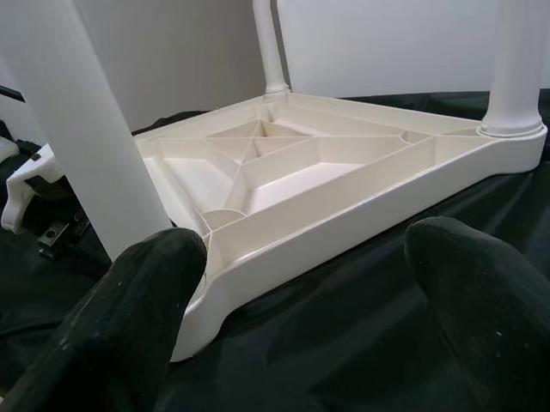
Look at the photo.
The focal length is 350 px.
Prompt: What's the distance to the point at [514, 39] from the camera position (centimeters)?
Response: ~30.0 cm

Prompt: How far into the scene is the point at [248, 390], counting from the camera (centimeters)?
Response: ~19.4 cm

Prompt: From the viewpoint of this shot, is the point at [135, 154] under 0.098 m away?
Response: no

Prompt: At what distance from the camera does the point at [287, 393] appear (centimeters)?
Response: ~18.9 cm

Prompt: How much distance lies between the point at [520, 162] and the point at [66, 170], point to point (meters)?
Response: ~0.381 m

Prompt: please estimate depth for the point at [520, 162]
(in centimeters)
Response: ~33.4 cm

